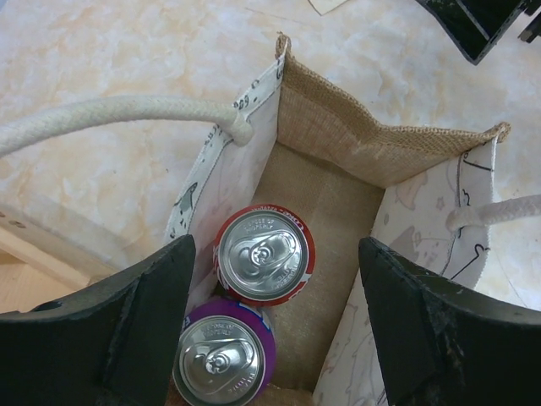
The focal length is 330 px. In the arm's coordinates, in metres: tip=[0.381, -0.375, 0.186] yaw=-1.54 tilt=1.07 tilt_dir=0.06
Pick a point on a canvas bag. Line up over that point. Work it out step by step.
Canvas bag: pixel (338, 127)
Spot straight below the gripper: (281, 251)
Offset right in the image ≈ 0.035 m
Offset up in the image ≈ 0.075 m
Image right, in the arm's axes = (cos(yaw), sin(yaw)) = (cos(-1.54), sin(-1.54)) = (0.031, -1.000)
Image up, in the arm's axes = (-sin(yaw), cos(yaw)) = (1.000, 0.031)
Move = offset right × image right + offset up × image up = 0.035 × (0.031, -1.000) + 0.075 × (1.000, 0.031) = (0.076, -0.033) m
Goal = tip + move = (0.381, -0.375) + (0.076, -0.033) = (0.457, -0.408) m
Distance to move = √(0.076² + (-0.033)²) = 0.083 m
Lined up to begin with (within 0.02 m)? 0.083 ≥ 0.02, so no
